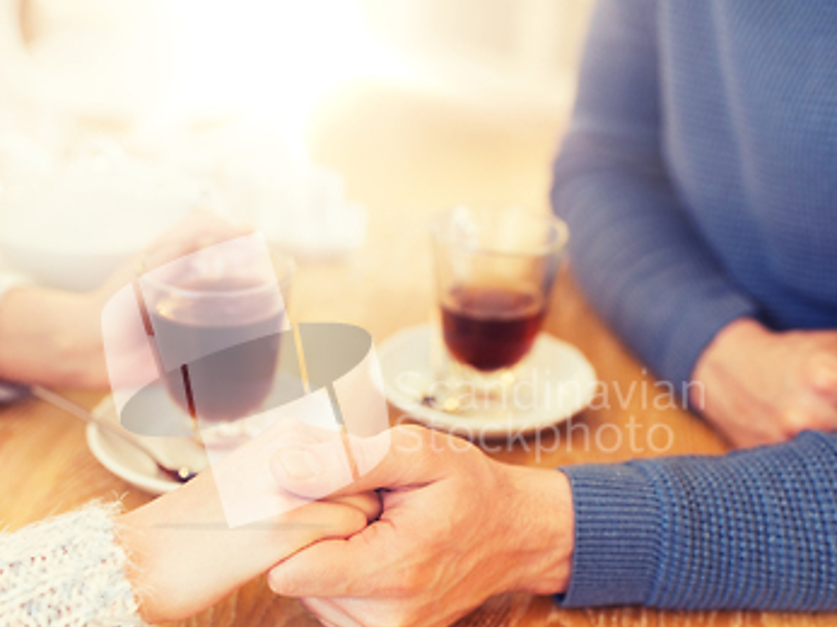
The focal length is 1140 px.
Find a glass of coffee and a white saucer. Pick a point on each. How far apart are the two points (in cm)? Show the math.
Glass of coffee: pixel (218, 331), depth ~ 62.8 cm
White saucer: pixel (529, 411), depth ~ 70.0 cm
Gap in the image plane ~ 18.5 cm
Depth gap = 70.0 - 62.8 = 7.2 cm
Distance = sqrt(gap in the image plane**2 + depth gap**2) = sqrt(18.5**2 + 7.2**2) = 19.9 cm
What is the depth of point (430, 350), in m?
0.767
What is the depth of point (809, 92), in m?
0.710
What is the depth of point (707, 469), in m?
0.597
